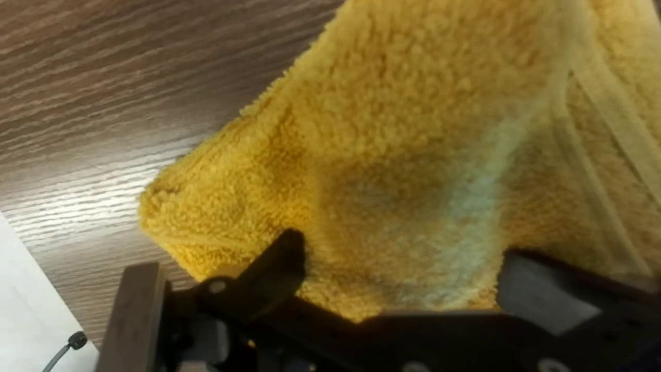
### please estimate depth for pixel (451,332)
Approximately 8.4 cm.

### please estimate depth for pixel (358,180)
Approximately 12.9 cm.

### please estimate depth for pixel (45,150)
Approximately 16.2 cm.

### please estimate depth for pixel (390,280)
Approximately 14.2 cm.

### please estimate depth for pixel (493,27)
Approximately 10.5 cm.

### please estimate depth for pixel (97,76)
Approximately 14.1 cm.

